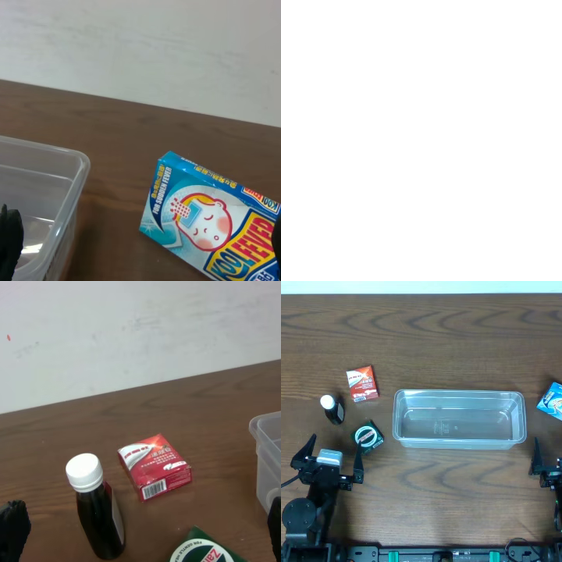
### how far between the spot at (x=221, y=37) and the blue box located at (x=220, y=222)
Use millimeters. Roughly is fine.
406 millimetres

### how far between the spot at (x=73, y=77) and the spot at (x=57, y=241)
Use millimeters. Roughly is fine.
472 millimetres

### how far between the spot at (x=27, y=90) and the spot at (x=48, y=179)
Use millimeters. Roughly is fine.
370 millimetres

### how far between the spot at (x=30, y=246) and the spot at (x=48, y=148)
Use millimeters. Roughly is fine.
103 millimetres

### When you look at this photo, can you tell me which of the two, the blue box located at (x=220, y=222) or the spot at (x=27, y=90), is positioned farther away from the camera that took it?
The spot at (x=27, y=90)

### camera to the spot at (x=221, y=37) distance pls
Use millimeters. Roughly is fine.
507 millimetres

